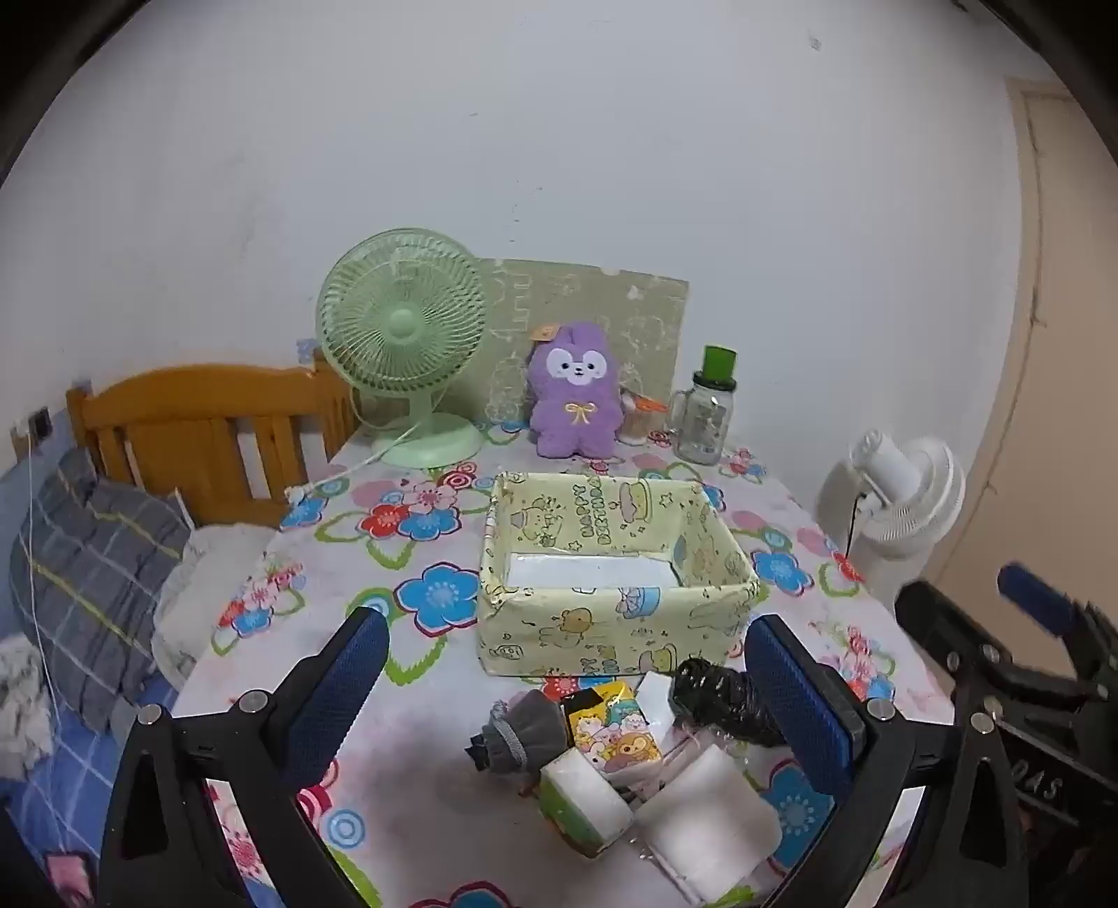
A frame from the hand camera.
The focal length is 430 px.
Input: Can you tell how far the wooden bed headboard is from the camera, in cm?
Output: 61.7 cm.
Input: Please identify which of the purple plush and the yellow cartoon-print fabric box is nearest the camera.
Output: The yellow cartoon-print fabric box.
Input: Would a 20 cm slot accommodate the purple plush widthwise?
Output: Yep.
